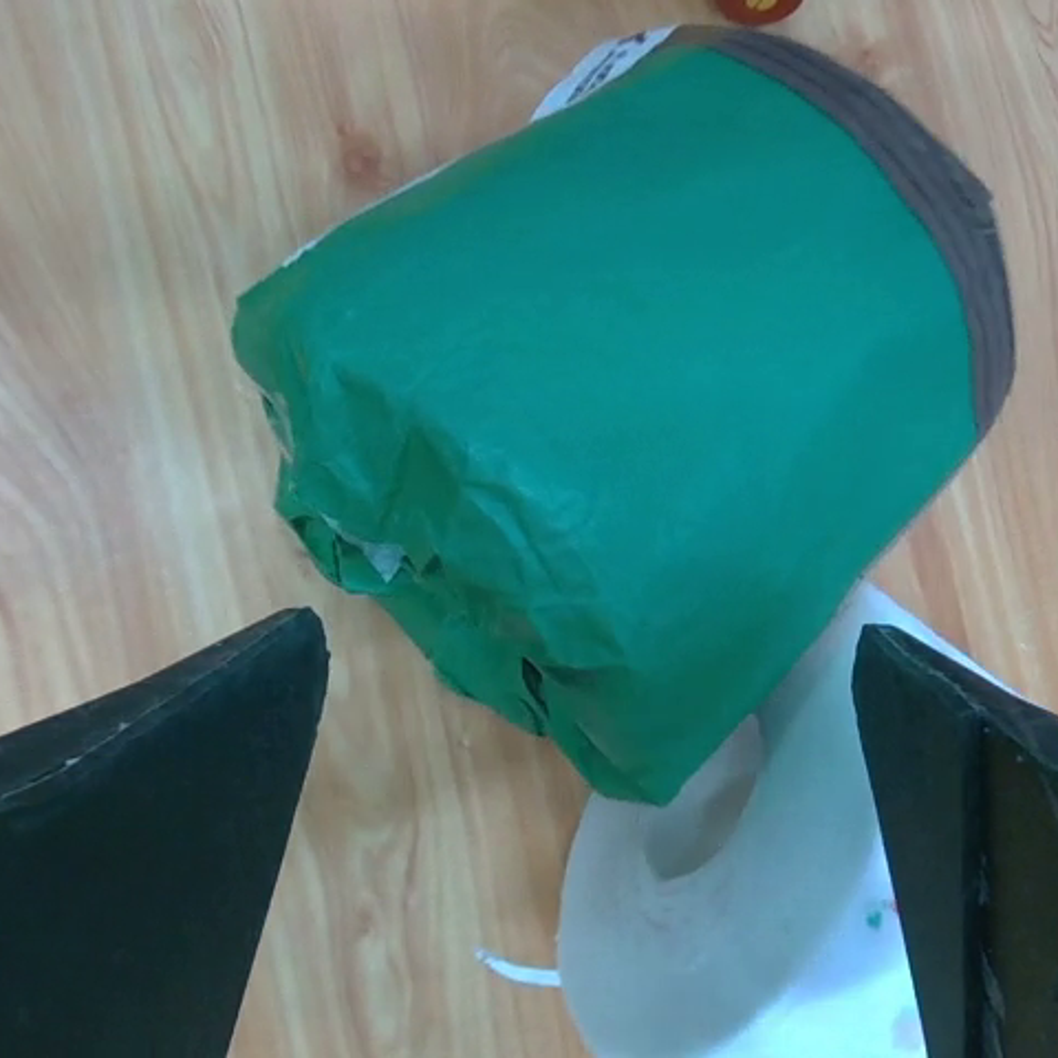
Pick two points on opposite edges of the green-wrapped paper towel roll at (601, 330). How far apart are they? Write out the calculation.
Actual size: about 10.3 cm
Edge pixels: (430, 177), (865, 566)
Apparent size = sqrt((865 - 430)^2 + (566 - 177)^2) = 584 px
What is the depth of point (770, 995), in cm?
15.1
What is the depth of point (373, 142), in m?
0.241
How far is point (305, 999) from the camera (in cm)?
21.3
